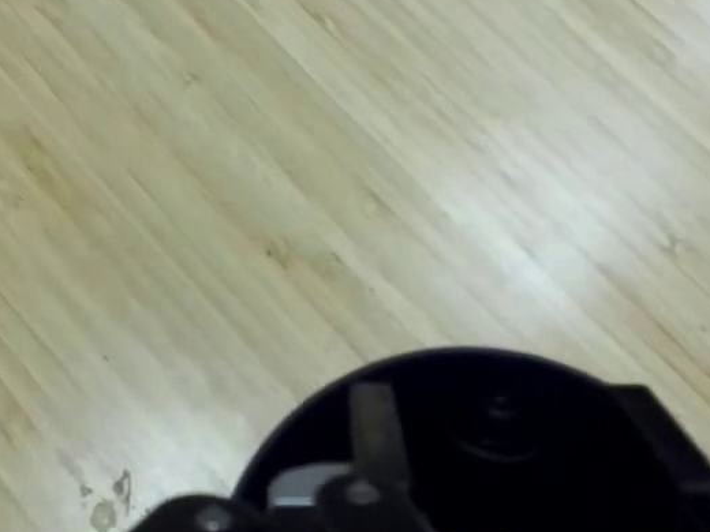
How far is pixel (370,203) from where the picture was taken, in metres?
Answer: approx. 0.320 metres
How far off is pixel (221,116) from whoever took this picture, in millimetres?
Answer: approx. 330 millimetres
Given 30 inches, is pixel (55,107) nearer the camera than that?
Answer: yep
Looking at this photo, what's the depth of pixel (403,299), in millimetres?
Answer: approx. 307 millimetres
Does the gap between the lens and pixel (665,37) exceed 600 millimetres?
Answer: nope
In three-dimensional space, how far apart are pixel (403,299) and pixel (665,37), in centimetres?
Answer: approx. 14.0 centimetres
